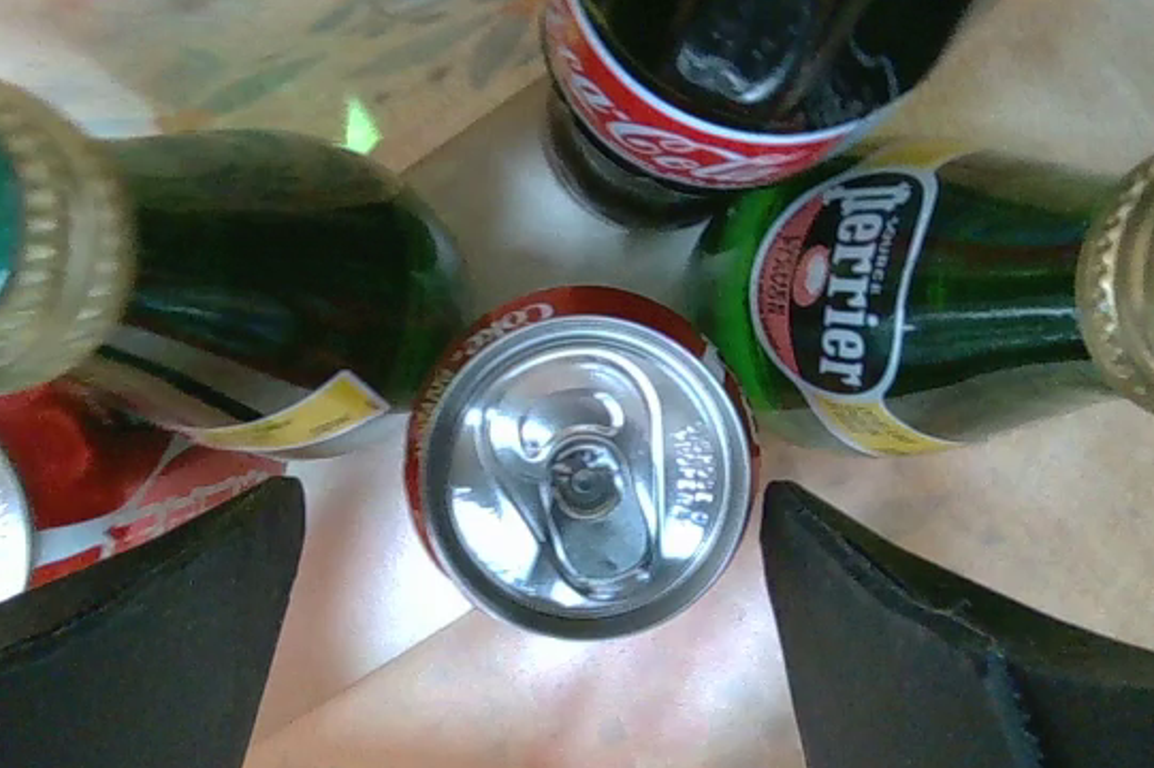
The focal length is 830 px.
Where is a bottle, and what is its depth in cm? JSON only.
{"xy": [916, 297], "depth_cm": 11.7}
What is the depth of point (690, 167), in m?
0.128
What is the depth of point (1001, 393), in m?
0.114
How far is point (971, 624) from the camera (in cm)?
8.4
